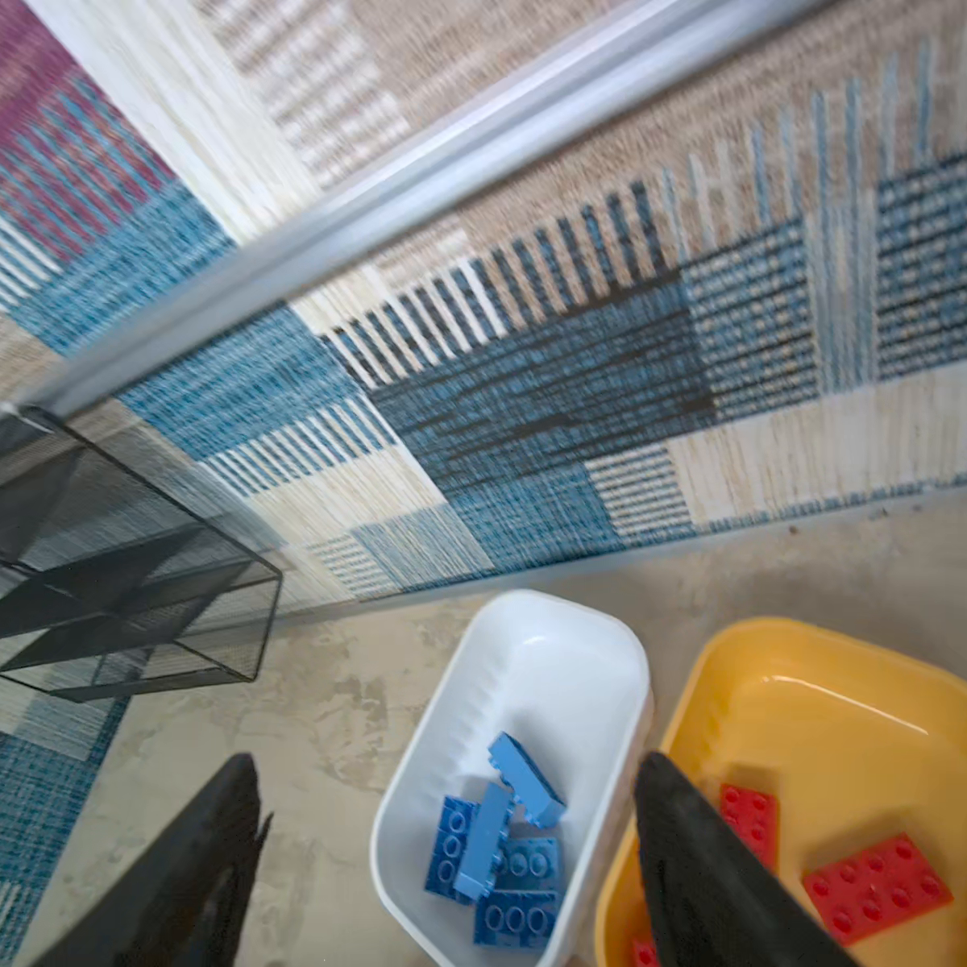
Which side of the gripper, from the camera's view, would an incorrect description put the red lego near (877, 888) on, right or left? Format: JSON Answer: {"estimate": "left"}
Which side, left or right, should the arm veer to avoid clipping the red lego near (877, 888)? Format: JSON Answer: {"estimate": "left"}
